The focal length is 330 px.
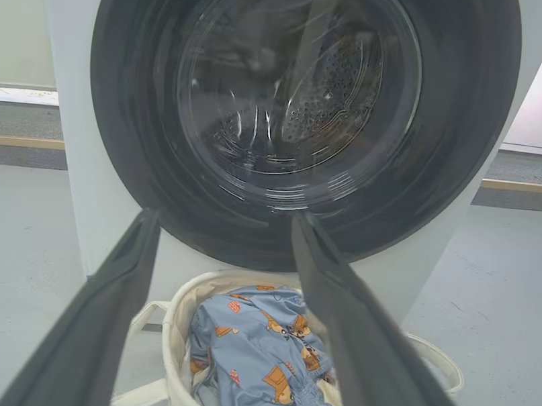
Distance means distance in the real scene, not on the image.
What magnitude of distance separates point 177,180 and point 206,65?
0.156 m

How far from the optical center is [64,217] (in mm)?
907

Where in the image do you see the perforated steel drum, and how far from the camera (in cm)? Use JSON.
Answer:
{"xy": [324, 96], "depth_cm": 45.2}

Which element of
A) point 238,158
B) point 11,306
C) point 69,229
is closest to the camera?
point 238,158

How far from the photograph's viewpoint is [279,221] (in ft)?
1.606

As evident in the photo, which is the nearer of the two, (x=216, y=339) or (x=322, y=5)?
(x=322, y=5)

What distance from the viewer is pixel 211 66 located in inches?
16.07

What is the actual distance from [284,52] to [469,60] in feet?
0.680

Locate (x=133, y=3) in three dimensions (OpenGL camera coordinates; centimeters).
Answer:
(-14.3, 20.8, -31.9)

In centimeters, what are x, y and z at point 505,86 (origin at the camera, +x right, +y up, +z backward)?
(26.2, 13.1, -38.9)

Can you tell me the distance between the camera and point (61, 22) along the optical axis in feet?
1.125

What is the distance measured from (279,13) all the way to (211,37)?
8.6 cm

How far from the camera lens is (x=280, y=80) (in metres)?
0.436

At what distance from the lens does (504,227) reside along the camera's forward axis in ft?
4.177

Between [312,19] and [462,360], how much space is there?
724 mm

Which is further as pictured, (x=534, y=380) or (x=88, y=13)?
(x=534, y=380)

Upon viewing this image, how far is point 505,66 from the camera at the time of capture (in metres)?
0.377

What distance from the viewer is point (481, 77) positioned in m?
0.388
